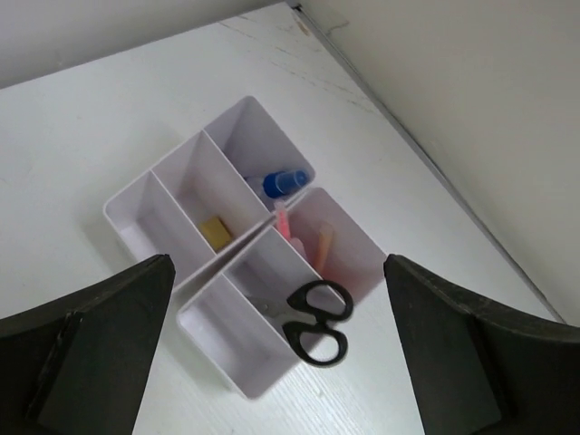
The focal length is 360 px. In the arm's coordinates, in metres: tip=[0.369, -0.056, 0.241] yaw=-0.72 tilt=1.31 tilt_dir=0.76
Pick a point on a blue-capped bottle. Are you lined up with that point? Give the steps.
Blue-capped bottle: pixel (285, 184)
Where the gripper would land, going straight down: (209, 325)
Gap right in the image ≈ 0.040 m
Gap up in the image ≈ 0.103 m
Image right, in the arm's axes = (cos(yaw), sin(yaw)) = (cos(-0.72), sin(-0.72)) = (0.752, -0.659)
Image up, in the arm's axes = (-sin(yaw), cos(yaw)) = (0.659, 0.752)
Move = gap right × image right + gap up × image up = 0.040 × (0.752, -0.659) + 0.103 × (0.659, 0.752) = (0.098, 0.051) m
Goal = tip + move = (0.369, -0.056) + (0.098, 0.051) = (0.467, -0.005) m
Length of the move = √(0.098² + 0.051²) = 0.110 m
Lined up (within 0.02 m)? 0.110 ≥ 0.02, so no
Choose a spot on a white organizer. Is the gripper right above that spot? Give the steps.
White organizer: pixel (249, 135)
Where the gripper would land, going straight down: (209, 325)
Gap right in the image ≈ 0.010 m
Gap up in the image ≈ 0.159 m
Image right, in the arm's axes = (cos(yaw), sin(yaw)) = (cos(-0.72), sin(-0.72)) = (0.752, -0.659)
Image up, in the arm's axes = (-sin(yaw), cos(yaw)) = (0.659, 0.752)
Move = gap right × image right + gap up × image up = 0.010 × (0.752, -0.659) + 0.159 × (0.659, 0.752) = (0.112, 0.113) m
Goal = tip + move = (0.369, -0.056) + (0.112, 0.113) = (0.481, 0.057) m
Length of the move = √(0.112² + 0.113²) = 0.159 m
Lined up (within 0.02 m)? 0.159 ≥ 0.02, so no
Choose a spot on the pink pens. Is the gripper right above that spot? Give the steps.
Pink pens: pixel (283, 222)
Where the gripper would land, going straight down: (209, 325)
Gap right in the image ≈ 0.039 m
Gap up in the image ≈ 0.070 m
Image right, in the arm's axes = (cos(yaw), sin(yaw)) = (cos(-0.72), sin(-0.72)) = (0.752, -0.659)
Image up, in the arm's axes = (-sin(yaw), cos(yaw)) = (0.659, 0.752)
Move = gap right × image right + gap up × image up = 0.039 × (0.752, -0.659) + 0.070 × (0.659, 0.752) = (0.075, 0.027) m
Goal = tip + move = (0.369, -0.056) + (0.075, 0.027) = (0.444, -0.029) m
Length of the move = √(0.075² + 0.027²) = 0.080 m
Lined up (within 0.02 m)? 0.080 ≥ 0.02, so no
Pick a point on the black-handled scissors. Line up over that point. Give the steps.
Black-handled scissors: pixel (318, 322)
Where the gripper would land, going straight down: (209, 325)
Gap right in the image ≈ 0.070 m
Gap up in the image ≈ -0.007 m
Image right, in the arm's axes = (cos(yaw), sin(yaw)) = (cos(-0.72), sin(-0.72)) = (0.752, -0.659)
Image up, in the arm's axes = (-sin(yaw), cos(yaw)) = (0.659, 0.752)
Move = gap right × image right + gap up × image up = 0.070 × (0.752, -0.659) + (-0.007) × (0.659, 0.752) = (0.048, -0.051) m
Goal = tip + move = (0.369, -0.056) + (0.048, -0.051) = (0.417, -0.107) m
Length of the move = √(0.048² + (-0.051)²) = 0.070 m
Lined up to begin with (within 0.02 m)? 0.070 ≥ 0.02, so no
